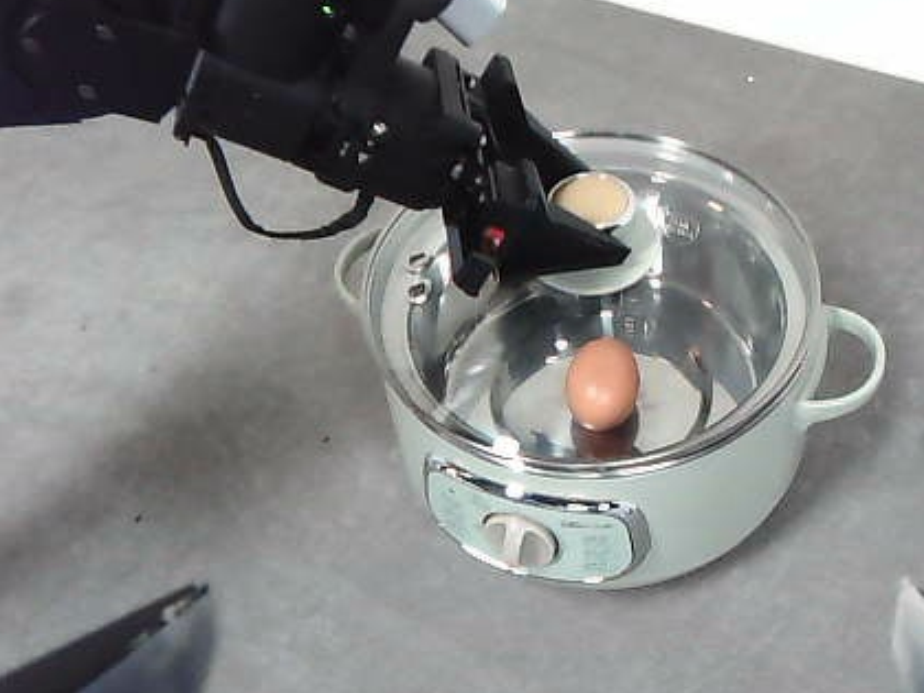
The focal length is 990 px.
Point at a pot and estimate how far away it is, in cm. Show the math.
Location: (738, 489)
Endpoints: (406, 465), (815, 255)
Size in pixels = √((815 - 406)² + (465 - 255)²) = 460 px
Real size ≈ 24.6 cm
Depth = focal length × real size / size in pixels = 990 × 24.6 / 460 = 52.9 cm
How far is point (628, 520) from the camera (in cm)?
48.1
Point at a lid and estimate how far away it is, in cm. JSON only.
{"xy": [738, 291], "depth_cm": 58.2}
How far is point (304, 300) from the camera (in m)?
0.723
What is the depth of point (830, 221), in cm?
73.6
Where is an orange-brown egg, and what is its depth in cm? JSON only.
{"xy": [603, 381], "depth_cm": 55.3}
